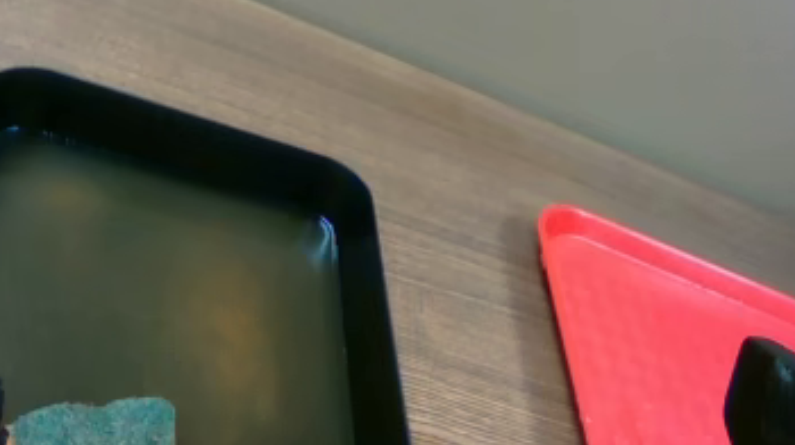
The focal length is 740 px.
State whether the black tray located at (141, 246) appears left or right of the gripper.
left
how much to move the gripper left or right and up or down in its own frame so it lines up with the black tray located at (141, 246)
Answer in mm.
left 97 and down 123
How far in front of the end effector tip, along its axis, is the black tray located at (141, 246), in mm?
198
